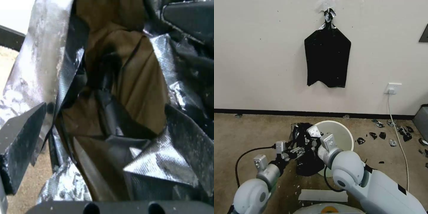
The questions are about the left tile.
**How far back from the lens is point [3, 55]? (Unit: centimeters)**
Approx. 43 cm.

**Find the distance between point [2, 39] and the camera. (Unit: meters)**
Approx. 0.44 m.

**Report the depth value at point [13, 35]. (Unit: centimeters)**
Approx. 44 cm.

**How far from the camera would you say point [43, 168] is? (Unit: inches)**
Approx. 14 in.

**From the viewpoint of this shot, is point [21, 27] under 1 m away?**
Yes.

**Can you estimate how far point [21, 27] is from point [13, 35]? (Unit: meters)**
Approx. 0.03 m.

